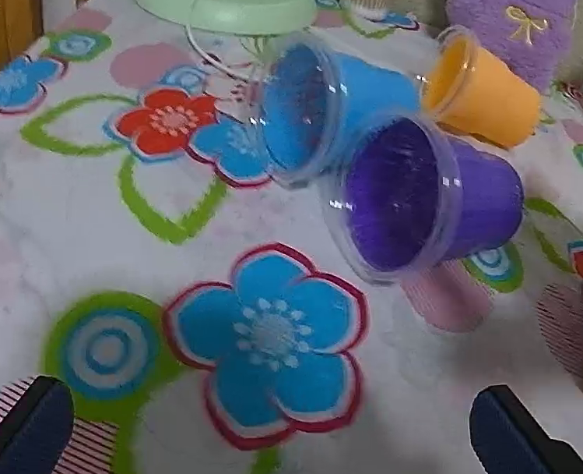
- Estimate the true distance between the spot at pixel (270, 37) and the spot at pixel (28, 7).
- ~0.357 m
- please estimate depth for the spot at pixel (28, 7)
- ~0.494 m
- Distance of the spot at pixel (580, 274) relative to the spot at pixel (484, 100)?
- ~0.133 m
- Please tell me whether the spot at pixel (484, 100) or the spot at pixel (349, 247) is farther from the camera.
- The spot at pixel (484, 100)
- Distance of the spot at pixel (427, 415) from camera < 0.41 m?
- Yes
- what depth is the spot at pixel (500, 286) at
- ~0.244 m
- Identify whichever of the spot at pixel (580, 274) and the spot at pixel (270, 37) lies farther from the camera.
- The spot at pixel (270, 37)
